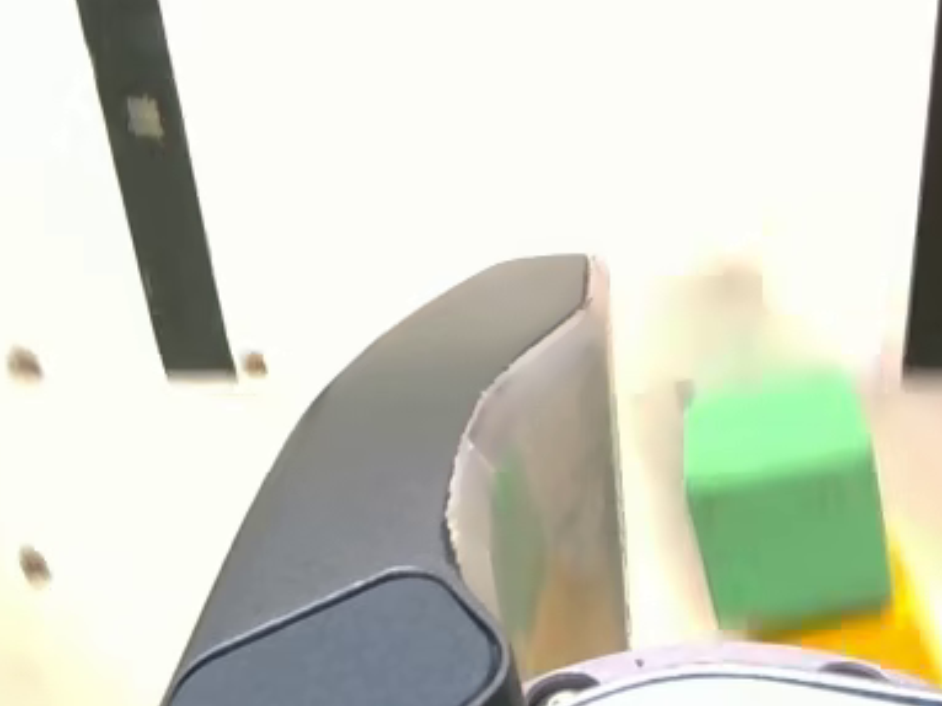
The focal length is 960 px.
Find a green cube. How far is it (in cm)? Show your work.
Location: (778, 451)
Edge pixels: (761, 381), (808, 623)
Apparent size = √((808 - 761)² + (623 - 381)²) = 247 px
Real size ≈ 5.6 cm
Distance from the camera = focal length × real size / apparent size = 960 × 5.6 / 247 = 21.8 cm
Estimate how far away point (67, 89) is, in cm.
22.5
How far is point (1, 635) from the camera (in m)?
0.295
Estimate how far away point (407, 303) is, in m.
0.238
